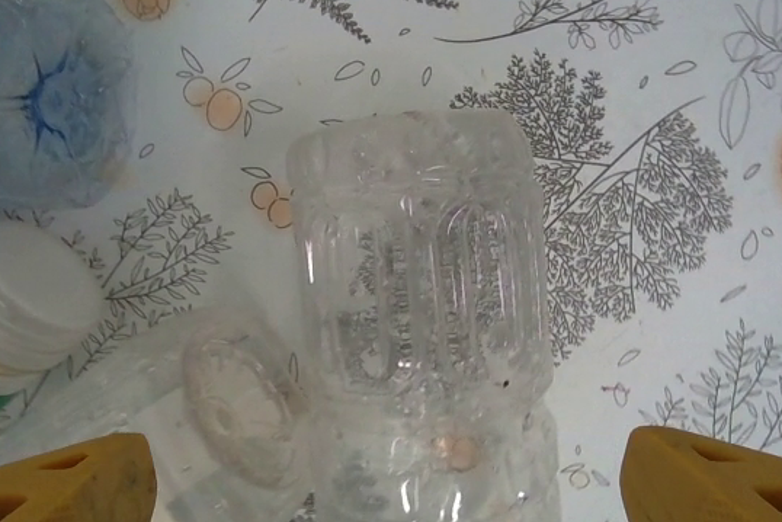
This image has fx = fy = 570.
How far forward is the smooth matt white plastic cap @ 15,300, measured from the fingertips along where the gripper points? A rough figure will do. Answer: Roughly 2in.
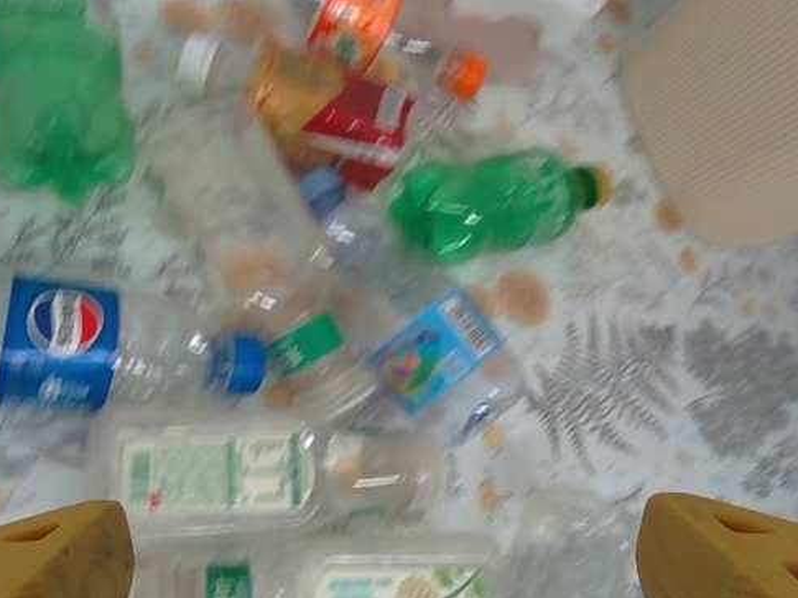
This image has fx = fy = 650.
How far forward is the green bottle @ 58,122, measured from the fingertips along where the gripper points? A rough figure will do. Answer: Roughly 8in.
